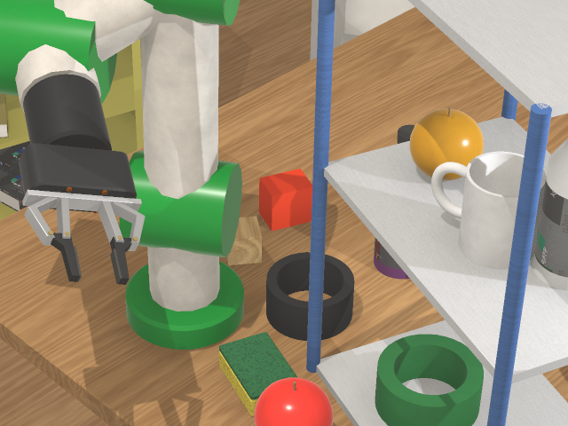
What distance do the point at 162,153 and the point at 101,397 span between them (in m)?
0.27

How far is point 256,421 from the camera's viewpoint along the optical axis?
4.863ft

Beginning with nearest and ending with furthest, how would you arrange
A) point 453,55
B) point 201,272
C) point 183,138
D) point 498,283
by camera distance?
point 498,283, point 183,138, point 201,272, point 453,55

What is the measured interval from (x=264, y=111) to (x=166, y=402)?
57.5 centimetres

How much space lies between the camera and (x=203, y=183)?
5.043 ft

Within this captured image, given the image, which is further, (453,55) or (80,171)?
(453,55)

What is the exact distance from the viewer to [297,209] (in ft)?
5.90

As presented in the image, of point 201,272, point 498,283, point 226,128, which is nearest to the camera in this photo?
point 498,283

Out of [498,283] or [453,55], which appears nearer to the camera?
[498,283]

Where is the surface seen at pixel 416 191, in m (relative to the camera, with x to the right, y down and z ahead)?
(0.127, -0.021, 1.412)

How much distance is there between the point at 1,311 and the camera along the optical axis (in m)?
1.68

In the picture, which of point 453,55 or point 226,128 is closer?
point 226,128

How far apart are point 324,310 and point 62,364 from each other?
0.29 m

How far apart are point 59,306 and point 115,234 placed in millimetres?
382

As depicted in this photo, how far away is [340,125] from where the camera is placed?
6.534ft

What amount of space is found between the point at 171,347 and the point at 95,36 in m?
0.38

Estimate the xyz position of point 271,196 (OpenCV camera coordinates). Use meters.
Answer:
(-0.015, -0.020, 1.775)

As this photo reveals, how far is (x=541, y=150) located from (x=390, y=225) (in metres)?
0.32

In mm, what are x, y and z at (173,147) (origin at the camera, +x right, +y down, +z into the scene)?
(-113, -66, 1503)

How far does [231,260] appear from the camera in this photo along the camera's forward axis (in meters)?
1.74

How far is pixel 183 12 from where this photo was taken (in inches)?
55.58

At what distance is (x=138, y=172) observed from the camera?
1.55 meters

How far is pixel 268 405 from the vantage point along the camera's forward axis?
4.825ft
